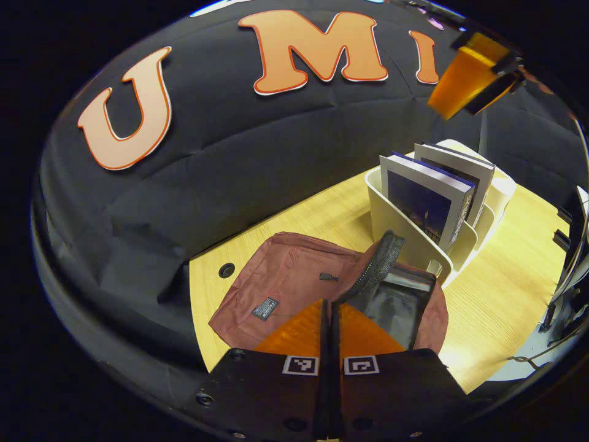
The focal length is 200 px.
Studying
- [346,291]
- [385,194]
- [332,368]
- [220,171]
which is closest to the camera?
[332,368]

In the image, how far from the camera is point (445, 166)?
267mm

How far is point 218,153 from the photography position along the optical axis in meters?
0.396

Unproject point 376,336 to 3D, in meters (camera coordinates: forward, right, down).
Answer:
(0.082, 0.041, 0.071)

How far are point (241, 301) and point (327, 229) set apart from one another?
310mm

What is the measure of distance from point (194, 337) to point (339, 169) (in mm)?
755

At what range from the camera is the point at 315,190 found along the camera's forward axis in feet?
2.023

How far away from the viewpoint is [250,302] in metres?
0.330

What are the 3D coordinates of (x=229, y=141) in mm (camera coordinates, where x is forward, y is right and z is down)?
(389, -150, -198)

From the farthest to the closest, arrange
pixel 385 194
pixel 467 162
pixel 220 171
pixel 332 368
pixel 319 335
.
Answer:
pixel 220 171 → pixel 385 194 → pixel 467 162 → pixel 319 335 → pixel 332 368

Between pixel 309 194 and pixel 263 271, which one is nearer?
pixel 263 271

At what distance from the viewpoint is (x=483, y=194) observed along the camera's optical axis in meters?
0.211

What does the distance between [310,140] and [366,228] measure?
0.997ft

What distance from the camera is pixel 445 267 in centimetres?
22.7

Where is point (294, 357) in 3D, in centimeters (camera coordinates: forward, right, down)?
(6.6, -0.3, 6.7)

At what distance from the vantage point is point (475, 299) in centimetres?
23.1

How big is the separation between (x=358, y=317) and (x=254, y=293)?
0.280 m

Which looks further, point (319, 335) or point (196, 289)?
point (196, 289)

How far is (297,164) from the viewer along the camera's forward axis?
51.6cm

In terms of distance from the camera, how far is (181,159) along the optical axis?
0.362m

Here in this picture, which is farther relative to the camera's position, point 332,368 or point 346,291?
point 346,291

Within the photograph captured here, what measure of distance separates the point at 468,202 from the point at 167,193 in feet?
1.896

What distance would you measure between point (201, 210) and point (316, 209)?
1.104ft
